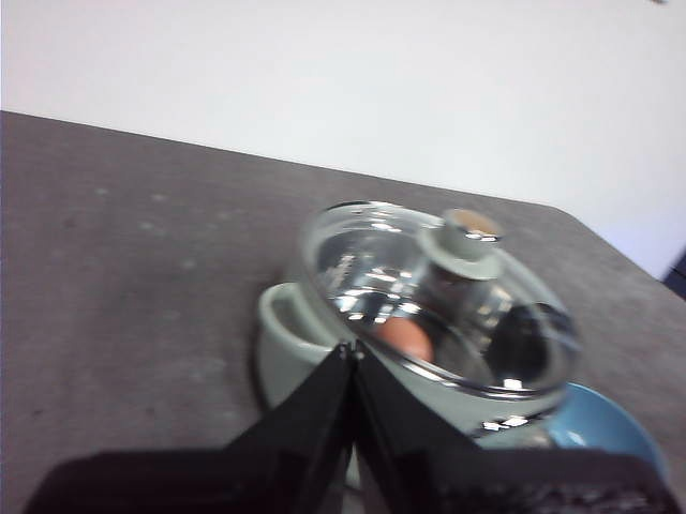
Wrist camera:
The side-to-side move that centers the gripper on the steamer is 2 cm to the left.
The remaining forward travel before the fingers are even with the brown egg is 24 cm.
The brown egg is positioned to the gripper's right.
